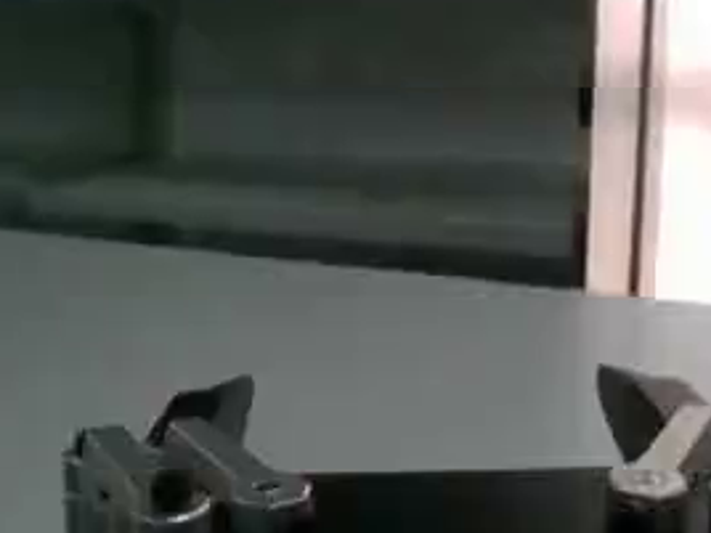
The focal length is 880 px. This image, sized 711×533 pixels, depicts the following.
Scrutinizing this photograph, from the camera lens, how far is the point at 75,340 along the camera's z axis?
1.907ft

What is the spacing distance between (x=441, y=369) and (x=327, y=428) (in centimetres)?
9.3

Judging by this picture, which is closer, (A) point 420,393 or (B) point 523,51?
(A) point 420,393

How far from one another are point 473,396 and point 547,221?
0.67 metres

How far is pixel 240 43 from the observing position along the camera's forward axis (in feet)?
5.29

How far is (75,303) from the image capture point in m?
0.66

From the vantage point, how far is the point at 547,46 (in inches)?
54.07

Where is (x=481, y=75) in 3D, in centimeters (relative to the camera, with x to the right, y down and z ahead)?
(21.0, -31.6, 143.1)

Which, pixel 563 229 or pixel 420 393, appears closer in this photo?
pixel 420 393

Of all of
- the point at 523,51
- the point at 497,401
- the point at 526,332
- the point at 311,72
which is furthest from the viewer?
the point at 311,72

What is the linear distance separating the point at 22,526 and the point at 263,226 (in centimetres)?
91.0

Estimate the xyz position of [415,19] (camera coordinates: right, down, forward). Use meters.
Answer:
(0.102, -0.415, 1.456)

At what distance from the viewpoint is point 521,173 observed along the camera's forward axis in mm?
1378

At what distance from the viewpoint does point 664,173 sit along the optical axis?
139.5 cm

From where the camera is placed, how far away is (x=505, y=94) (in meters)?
1.42

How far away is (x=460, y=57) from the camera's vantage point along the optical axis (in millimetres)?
1439

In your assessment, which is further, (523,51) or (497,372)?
(523,51)

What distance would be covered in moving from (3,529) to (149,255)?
42.6 cm

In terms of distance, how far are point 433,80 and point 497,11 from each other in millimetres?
157

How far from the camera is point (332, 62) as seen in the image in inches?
60.63

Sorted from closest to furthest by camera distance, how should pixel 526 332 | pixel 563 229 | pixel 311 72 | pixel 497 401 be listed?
pixel 497 401, pixel 526 332, pixel 563 229, pixel 311 72

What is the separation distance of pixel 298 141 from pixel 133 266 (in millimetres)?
892

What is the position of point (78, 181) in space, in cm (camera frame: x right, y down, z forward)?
(-46.8, -14.6, 151.9)
